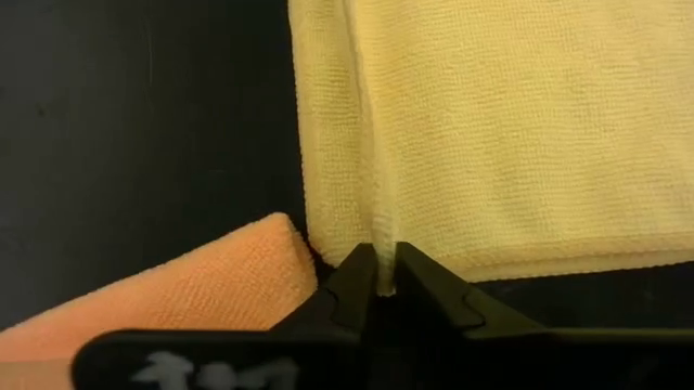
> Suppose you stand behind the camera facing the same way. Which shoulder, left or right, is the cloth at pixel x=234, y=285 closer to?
left
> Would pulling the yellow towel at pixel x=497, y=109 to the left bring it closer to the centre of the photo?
yes
